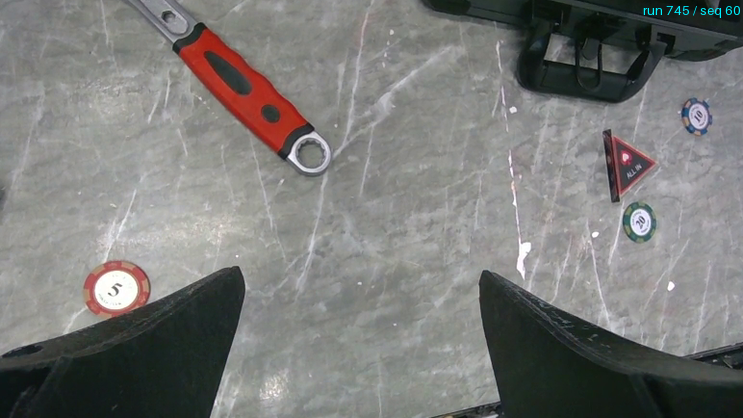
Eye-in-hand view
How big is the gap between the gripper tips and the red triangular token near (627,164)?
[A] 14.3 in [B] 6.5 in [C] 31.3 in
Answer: [A]
